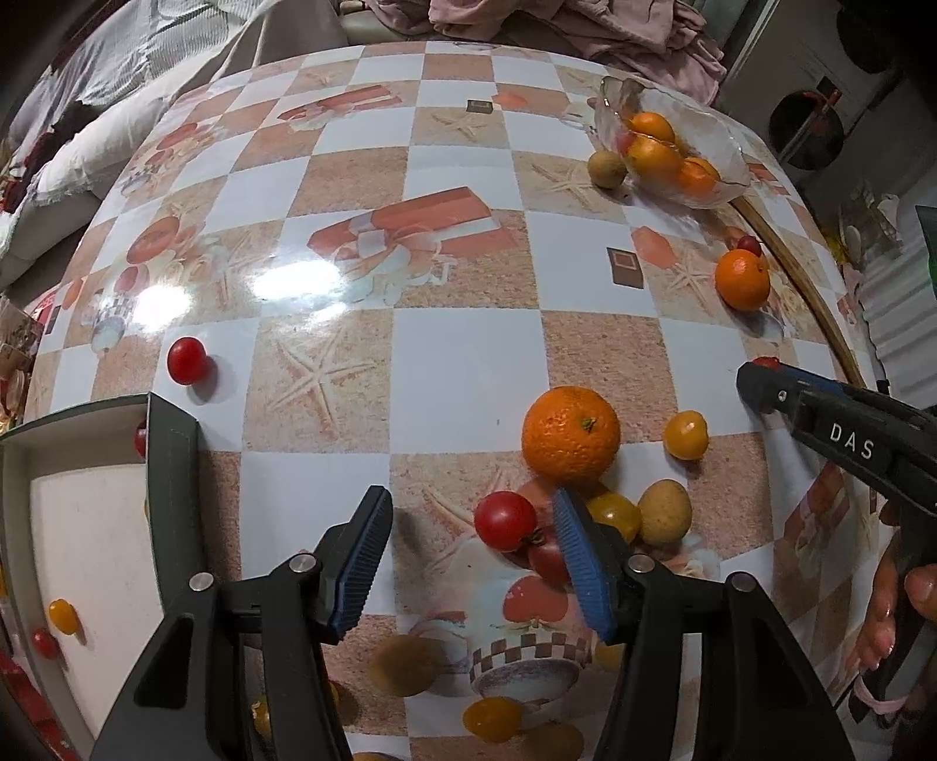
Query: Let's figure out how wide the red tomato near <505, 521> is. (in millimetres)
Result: 22 millimetres
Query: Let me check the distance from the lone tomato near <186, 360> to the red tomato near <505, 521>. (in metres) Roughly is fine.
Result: Roughly 0.15 metres.
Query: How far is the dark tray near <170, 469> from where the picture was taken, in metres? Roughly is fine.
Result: It's about 0.10 metres away.
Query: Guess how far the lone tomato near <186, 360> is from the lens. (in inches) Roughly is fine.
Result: Roughly 5 inches.
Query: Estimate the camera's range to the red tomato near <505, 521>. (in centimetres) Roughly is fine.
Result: Depth: 12 centimetres.
